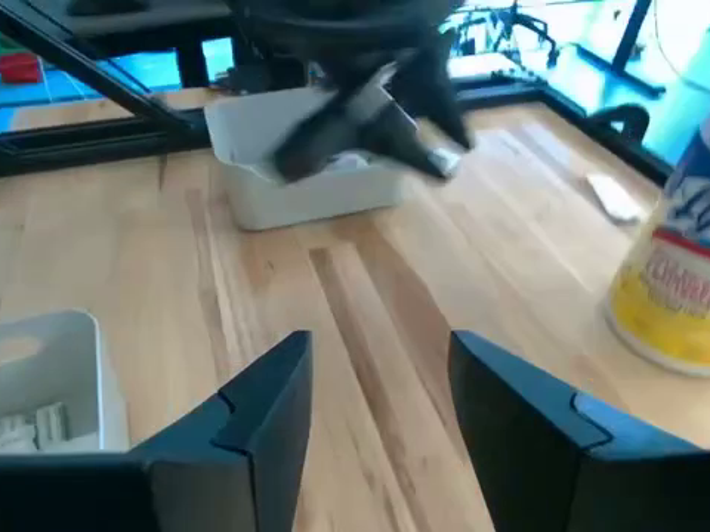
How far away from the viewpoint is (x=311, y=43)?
0.259 meters

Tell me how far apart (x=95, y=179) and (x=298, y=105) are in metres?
0.244

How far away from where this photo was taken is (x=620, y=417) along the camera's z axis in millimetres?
67

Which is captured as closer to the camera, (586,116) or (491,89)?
(586,116)

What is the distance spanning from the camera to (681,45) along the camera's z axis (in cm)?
338.5

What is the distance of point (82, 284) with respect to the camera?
0.412 metres

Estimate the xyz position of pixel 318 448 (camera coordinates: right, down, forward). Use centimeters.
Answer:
(-2.4, 11.9, 31.2)

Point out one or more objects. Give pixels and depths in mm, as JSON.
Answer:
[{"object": "yellow label", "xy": [703, 253], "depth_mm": 304}]

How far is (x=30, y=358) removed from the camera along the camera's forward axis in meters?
0.290

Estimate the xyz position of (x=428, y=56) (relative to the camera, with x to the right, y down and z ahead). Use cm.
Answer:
(4.4, -12.7, 29.0)

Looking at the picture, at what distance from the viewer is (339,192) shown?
46.7cm

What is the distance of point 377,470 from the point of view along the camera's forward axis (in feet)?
0.993

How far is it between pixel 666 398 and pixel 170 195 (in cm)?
48.5

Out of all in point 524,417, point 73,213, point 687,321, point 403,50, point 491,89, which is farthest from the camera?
point 491,89

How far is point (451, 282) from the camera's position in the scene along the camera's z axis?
16.86 inches

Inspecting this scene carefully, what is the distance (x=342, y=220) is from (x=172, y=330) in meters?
0.198

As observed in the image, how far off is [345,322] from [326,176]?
142mm
